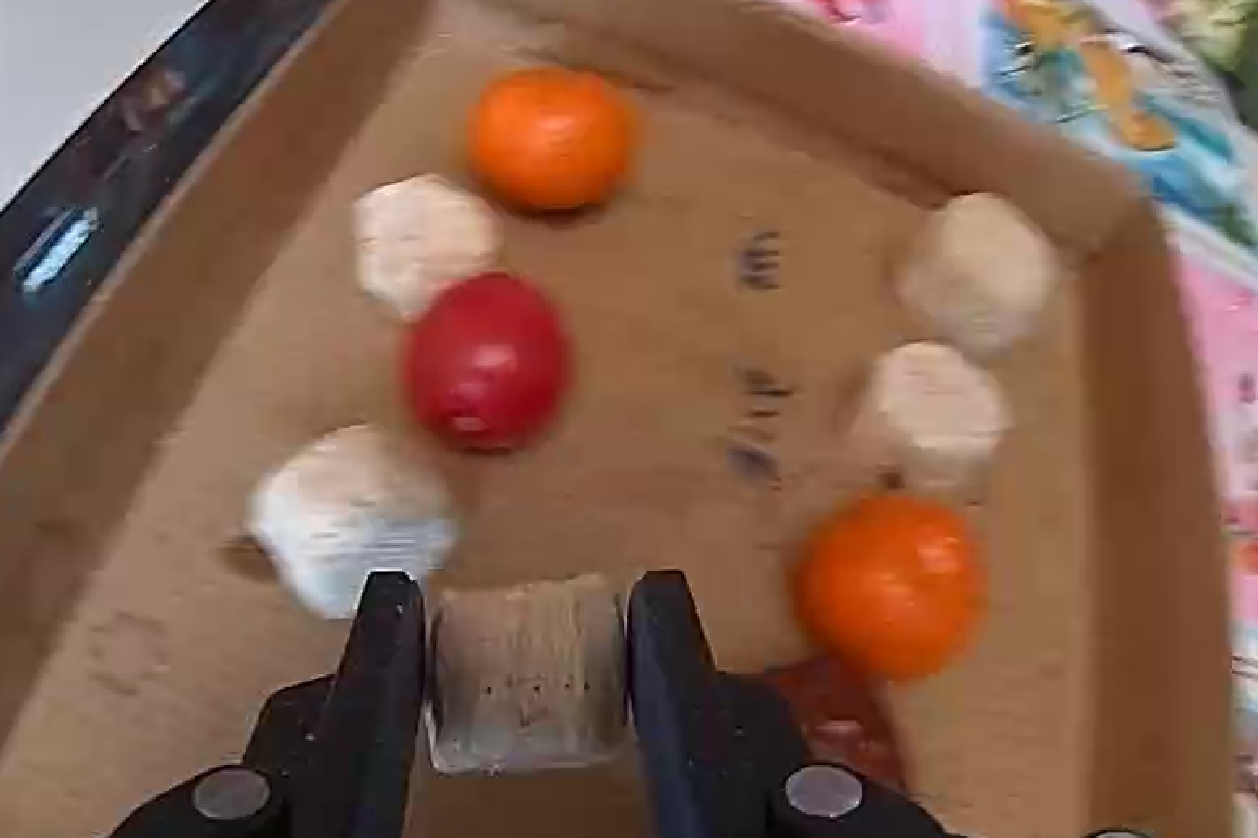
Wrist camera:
Seen from the camera, which is farther off, the red fruit @ (492, 349) or the beige chunk @ (978, 276)?
Answer:
The beige chunk
The red fruit @ (492, 349): how wide?
Answer:
Approx. 0.030 metres
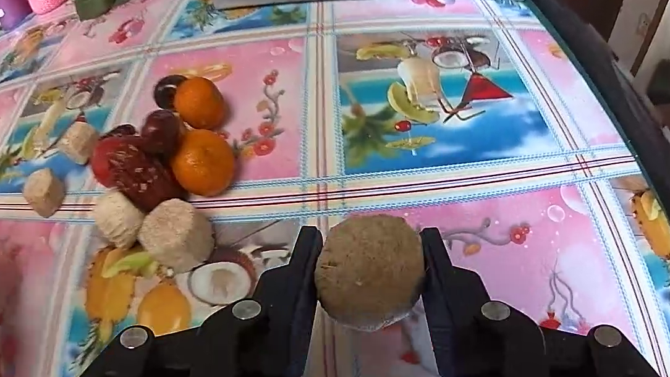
The beige round cake @ (369, 271): how wide?
Answer:
Approx. 0.029 metres
